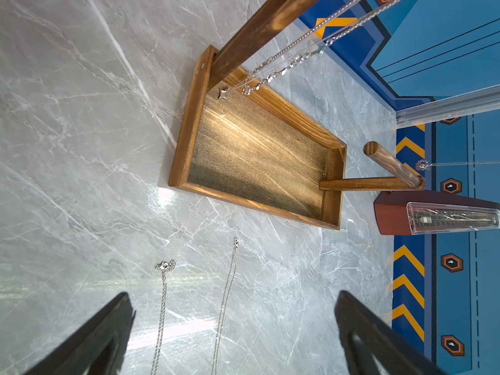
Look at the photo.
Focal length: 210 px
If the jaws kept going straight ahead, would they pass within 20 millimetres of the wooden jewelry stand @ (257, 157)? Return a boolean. false
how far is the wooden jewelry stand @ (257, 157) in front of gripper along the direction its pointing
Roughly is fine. 228 millimetres
